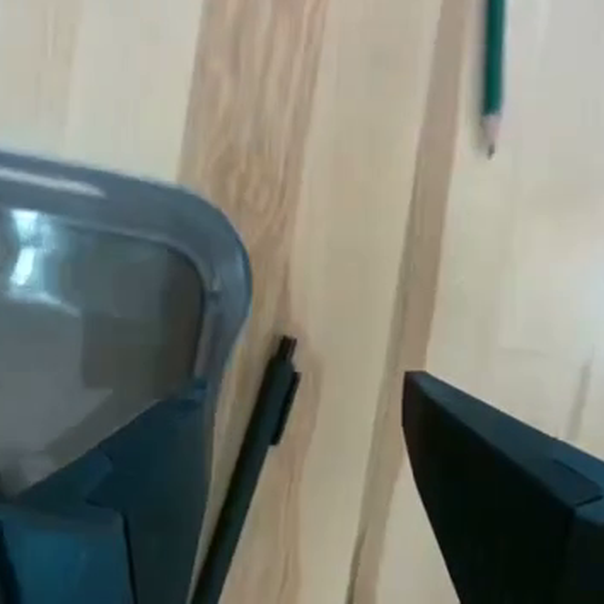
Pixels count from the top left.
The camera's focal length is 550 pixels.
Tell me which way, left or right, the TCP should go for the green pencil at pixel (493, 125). With respect to the fingers, the green pencil at pixel (493, 125) is located on the right.
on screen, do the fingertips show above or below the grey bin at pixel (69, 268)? In the picture, the fingertips are below the grey bin at pixel (69, 268).
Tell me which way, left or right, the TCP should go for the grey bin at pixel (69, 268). With respect to the fingers, the grey bin at pixel (69, 268) is located on the left.
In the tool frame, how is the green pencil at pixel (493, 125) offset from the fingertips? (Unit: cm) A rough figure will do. The hand-frame displacement from the fingertips to the green pencil at pixel (493, 125) is 9 cm to the right, 5 cm up and 14 cm forward.
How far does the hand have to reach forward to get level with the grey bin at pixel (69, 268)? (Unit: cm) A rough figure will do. In the gripper's forward direction, the gap from the tips to the grey bin at pixel (69, 268) measures 10 cm.
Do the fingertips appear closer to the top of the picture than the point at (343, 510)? Yes.
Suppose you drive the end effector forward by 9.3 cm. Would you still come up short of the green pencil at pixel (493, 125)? yes
